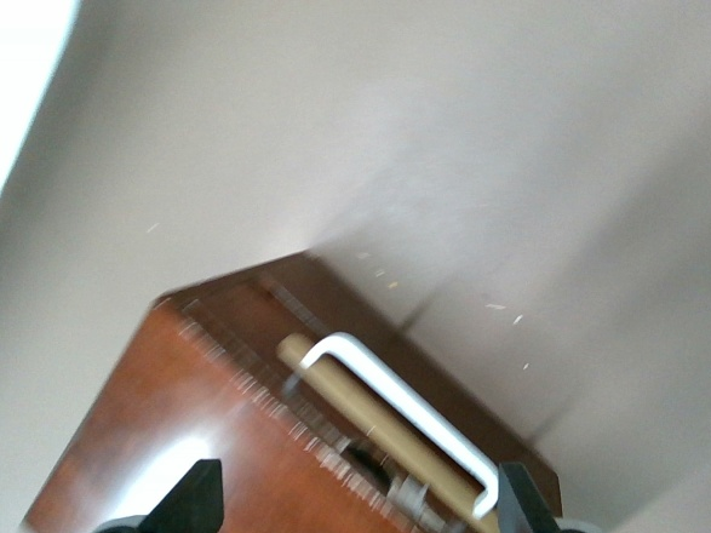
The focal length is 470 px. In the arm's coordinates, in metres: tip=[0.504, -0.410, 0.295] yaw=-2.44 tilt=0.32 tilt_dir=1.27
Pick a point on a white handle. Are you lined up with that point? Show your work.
White handle: pixel (343, 345)
Where the gripper would land: (468, 280)
Offset right in the image ≈ -0.066 m
Offset up in the image ≈ -0.013 m
Image right, in the arm's axes = (cos(yaw), sin(yaw)) = (cos(-2.44), sin(-2.44)) = (-0.764, -0.645)
Image up, in the arm's axes = (-sin(yaw), cos(yaw)) = (0.645, -0.764)
Move = offset right × image right + offset up × image up = -0.066 × (-0.764, -0.645) + (-0.013) × (0.645, -0.764) = (0.042, 0.053) m
New position = tip + move = (0.504, -0.410) + (0.042, 0.053) = (0.546, -0.357) m
Distance to move = √(0.042² + 0.053²) = 0.068 m
Lined up (within 0.02 m)? 0.068 ≥ 0.02, so no
